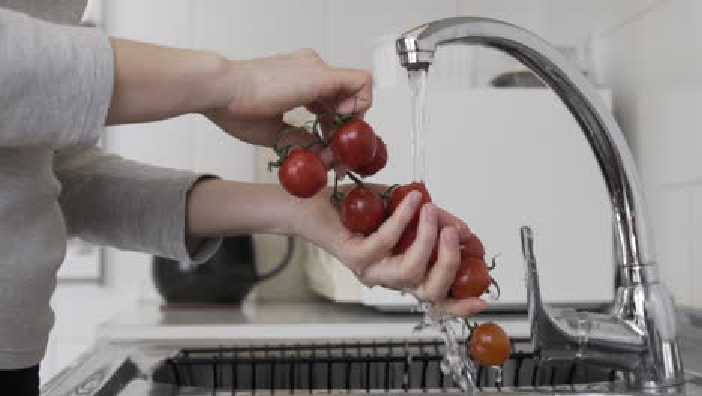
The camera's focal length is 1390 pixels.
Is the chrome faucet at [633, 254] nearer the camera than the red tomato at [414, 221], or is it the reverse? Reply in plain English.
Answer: Weighing the chrome faucet at [633, 254] against the red tomato at [414, 221] for camera distance, the nearer is the red tomato.
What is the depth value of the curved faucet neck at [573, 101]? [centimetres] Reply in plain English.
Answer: Measured from the camera, the curved faucet neck at [573, 101] is 102.9 centimetres away.
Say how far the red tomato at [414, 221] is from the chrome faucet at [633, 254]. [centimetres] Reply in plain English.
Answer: A straight line from the red tomato at [414, 221] to the chrome faucet at [633, 254] would be 23.3 centimetres long.
